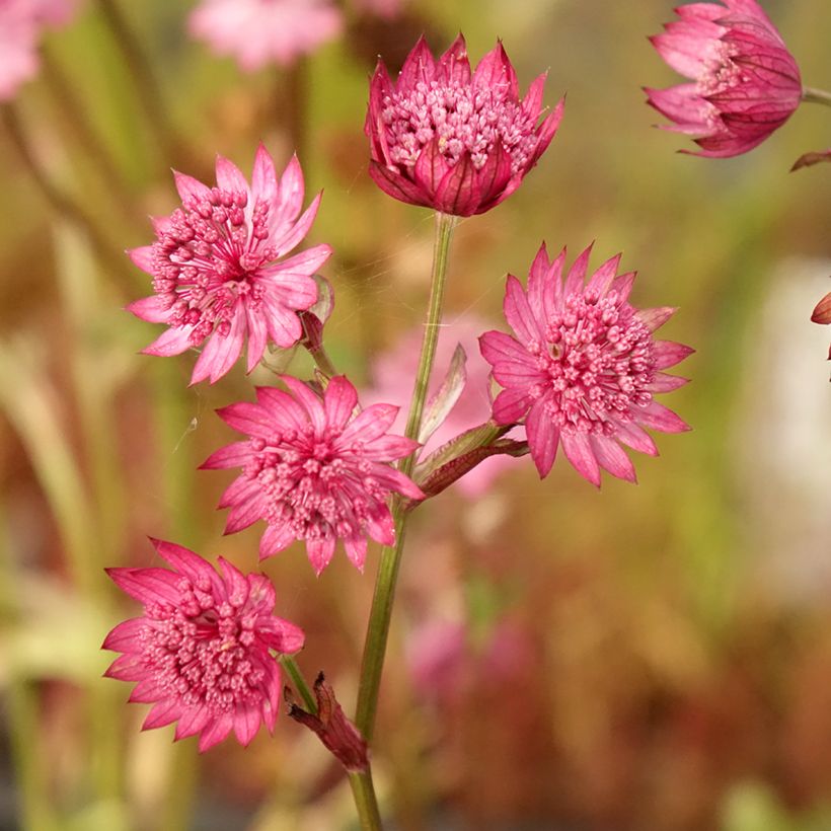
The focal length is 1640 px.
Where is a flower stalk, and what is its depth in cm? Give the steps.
Pixel: (397, 508)
Edges: (353, 787), (450, 216)
Size in the image = √((450 − 353)² + (787 − 216)²) = 579 px
Actual size ≈ 6.3 cm
Depth = focal length × actual size / size in the image = 1640 × 6.3 / 579 = 17.8 cm
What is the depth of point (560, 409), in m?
0.178
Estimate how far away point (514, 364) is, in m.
0.177
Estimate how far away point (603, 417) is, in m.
0.181
